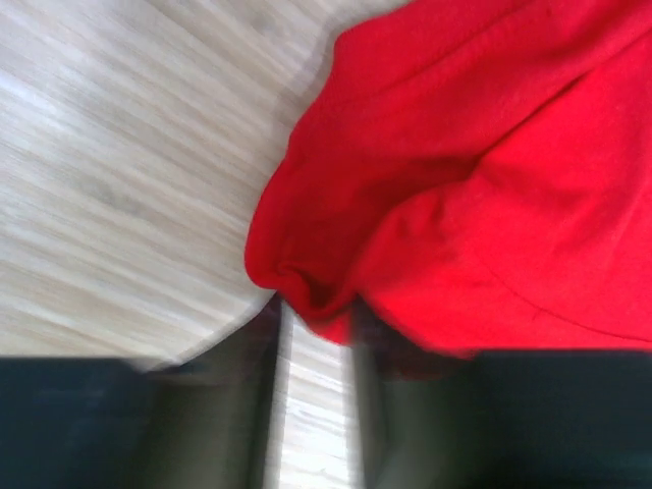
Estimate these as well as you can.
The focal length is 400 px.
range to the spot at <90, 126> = 4.5 inches
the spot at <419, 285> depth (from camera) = 6.0 inches
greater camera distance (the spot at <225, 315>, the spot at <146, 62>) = The spot at <225, 315>
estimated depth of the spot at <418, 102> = 5.0 inches
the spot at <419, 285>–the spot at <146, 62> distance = 4.6 inches
